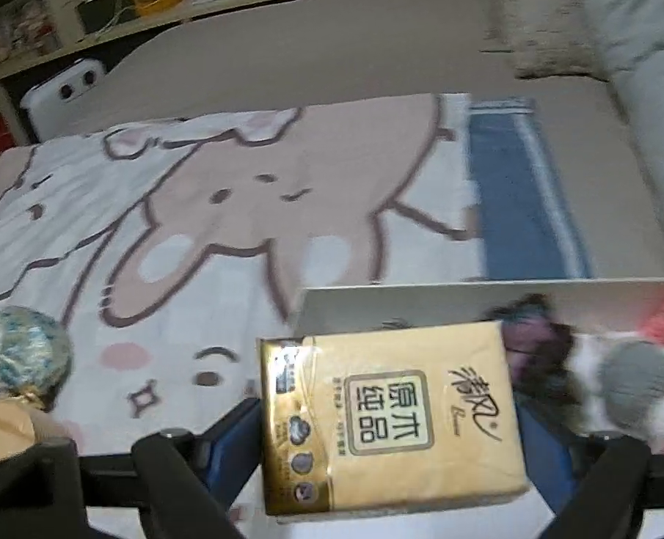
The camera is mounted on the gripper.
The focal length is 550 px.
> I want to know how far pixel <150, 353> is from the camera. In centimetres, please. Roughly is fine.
43 cm
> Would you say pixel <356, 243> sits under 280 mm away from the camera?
No
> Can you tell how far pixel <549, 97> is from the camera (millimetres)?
632 mm
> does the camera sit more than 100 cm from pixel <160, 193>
No
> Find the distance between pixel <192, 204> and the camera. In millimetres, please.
569 mm
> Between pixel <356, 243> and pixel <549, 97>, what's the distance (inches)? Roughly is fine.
14 in
